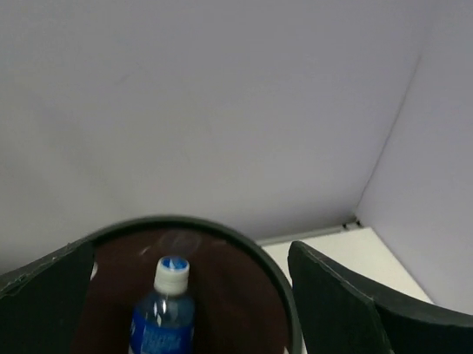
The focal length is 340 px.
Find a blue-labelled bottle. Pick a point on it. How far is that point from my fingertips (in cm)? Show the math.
Where the fingertips would meet: pixel (189, 248), depth ≈ 14.9 cm
Blue-labelled bottle: pixel (161, 341), depth ≈ 28.8 cm
Ahead = object depth − fingertip depth = 28.8 − 14.9 = 13.9 cm
Right of the fingertips ≈ -2.9 cm
Down from the fingertips ≈ 9.7 cm
Distance = √(ahead² + right² + down²) = √(13.9² + (-2.9)² + 9.7²) = 17.2 cm
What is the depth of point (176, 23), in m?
0.380
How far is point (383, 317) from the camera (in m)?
0.071
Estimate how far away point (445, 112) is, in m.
0.447
